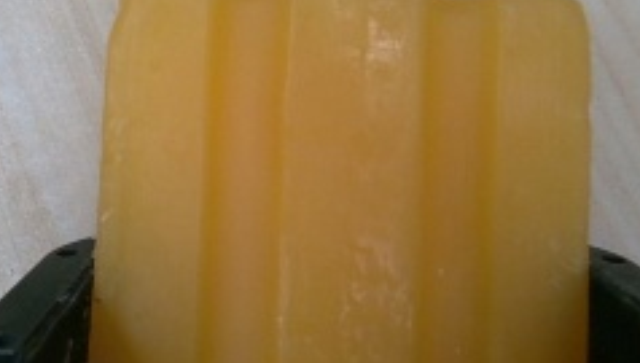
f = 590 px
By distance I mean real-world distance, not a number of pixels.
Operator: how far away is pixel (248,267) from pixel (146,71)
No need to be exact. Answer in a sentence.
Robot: It's about 3 cm.
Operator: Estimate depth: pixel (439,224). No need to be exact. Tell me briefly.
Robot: Estimated at 8 cm.
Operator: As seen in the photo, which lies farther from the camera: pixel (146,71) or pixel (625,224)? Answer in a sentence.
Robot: I think pixel (625,224).
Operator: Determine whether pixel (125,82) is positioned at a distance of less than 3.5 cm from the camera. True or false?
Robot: False
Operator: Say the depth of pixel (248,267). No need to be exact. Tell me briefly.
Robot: Roughly 8 cm.
